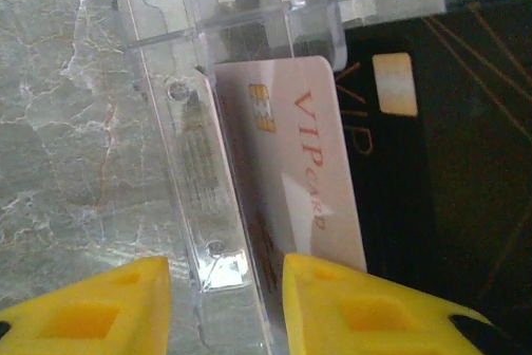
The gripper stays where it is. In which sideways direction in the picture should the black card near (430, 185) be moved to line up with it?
Left
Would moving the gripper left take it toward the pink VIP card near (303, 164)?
No
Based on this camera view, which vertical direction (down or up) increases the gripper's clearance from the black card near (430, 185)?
Down
